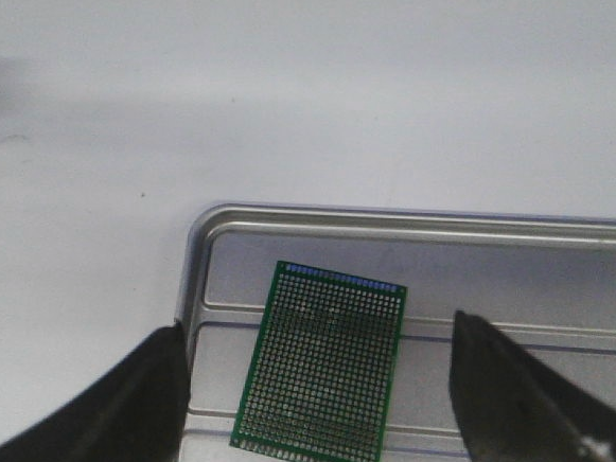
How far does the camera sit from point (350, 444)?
21.4 cm

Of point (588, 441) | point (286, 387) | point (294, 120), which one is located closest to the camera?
point (588, 441)

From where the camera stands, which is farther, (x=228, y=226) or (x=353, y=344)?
(x=228, y=226)

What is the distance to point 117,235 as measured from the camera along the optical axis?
256 millimetres

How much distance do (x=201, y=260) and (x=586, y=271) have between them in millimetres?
174

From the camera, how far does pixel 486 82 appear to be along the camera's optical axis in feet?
0.903

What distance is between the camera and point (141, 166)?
10.58 inches

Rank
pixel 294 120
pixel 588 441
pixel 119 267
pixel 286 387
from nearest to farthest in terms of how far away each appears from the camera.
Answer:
pixel 588 441 < pixel 286 387 < pixel 119 267 < pixel 294 120

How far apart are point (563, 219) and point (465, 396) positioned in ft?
0.527

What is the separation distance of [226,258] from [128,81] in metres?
0.121

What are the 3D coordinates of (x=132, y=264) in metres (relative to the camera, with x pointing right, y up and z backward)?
(-0.084, -0.016, -0.250)

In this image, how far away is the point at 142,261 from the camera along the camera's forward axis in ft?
0.822

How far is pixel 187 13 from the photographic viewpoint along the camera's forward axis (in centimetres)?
30.3

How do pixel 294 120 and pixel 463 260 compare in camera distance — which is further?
pixel 294 120

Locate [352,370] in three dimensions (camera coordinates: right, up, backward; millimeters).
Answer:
(19, -59, -224)

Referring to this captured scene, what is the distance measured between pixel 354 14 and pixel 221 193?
131 millimetres

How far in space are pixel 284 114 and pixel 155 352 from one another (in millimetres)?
196

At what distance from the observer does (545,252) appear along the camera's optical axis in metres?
0.238

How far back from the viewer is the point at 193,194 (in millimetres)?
262

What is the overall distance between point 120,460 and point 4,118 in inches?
10.28

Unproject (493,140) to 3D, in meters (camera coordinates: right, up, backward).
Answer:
(0.093, 0.046, -0.263)

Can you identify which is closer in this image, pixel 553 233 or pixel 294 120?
pixel 553 233

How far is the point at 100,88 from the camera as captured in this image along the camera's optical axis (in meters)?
0.287
